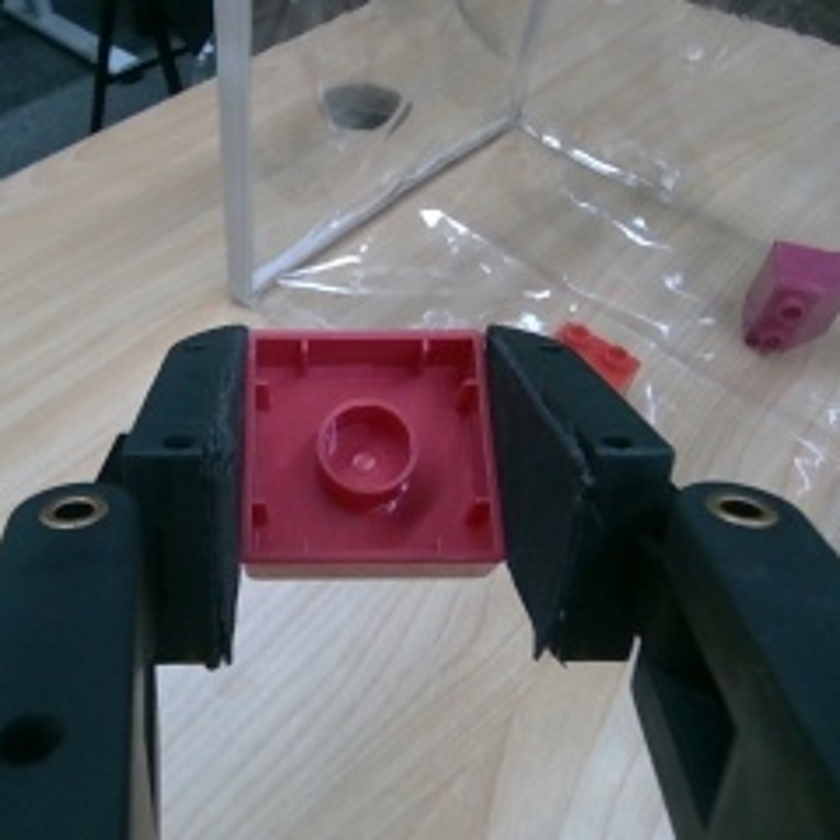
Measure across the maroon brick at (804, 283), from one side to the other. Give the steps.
Real size ≈ 3.9 cm
Opposite edges: (793, 348), (811, 248)
Apparent size = √((811 − 793)² + (348 − 248)²) = 102 px
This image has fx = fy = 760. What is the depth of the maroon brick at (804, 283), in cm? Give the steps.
Distance from the camera = focal length × real size / apparent size = 760 × 3.9 / 102 = 29.1 cm
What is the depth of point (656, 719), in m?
0.076
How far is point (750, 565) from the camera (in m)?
0.067
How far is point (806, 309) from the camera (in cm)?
29.0
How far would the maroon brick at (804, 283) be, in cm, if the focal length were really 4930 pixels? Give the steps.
Distance from the camera = focal length × real size / apparent size = 4930 × 3.9 / 102 = 188.5 cm
